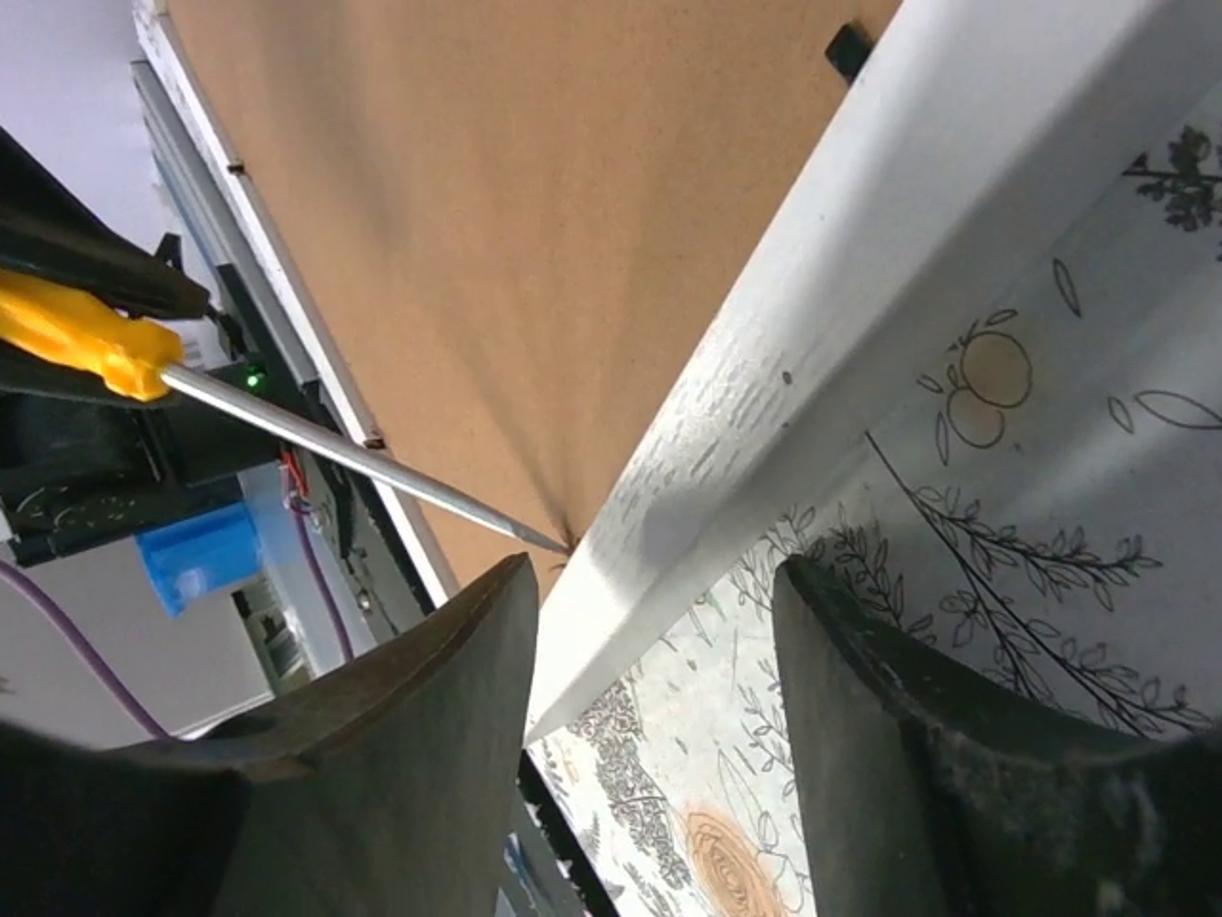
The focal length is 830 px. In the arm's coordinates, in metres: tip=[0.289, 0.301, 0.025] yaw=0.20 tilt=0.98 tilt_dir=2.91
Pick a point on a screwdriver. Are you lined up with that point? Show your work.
Screwdriver: at (35, 314)
Spot straight below the gripper: (654, 569)
Gap right in the picture ≈ -0.105 m
Gap up in the picture ≈ 0.038 m
Picture right, in the arm's axes = (cos(yaw), sin(yaw)) = (cos(0.20), sin(0.20)) = (0.980, 0.199)
Picture up, in the arm's axes = (-sin(yaw), cos(yaw)) = (-0.199, 0.980)
Move = gap right * picture right + gap up * picture up = -0.105 * (0.980, 0.199) + 0.038 * (-0.199, 0.980) = (-0.110, 0.016) m
New position = tip + move = (0.289, 0.301) + (-0.110, 0.016) = (0.179, 0.317) m
Distance to move = sqrt((-0.110)^2 + 0.016^2) = 0.111 m
Lined up (within 0.02 m)? 0.111 >= 0.02, so no
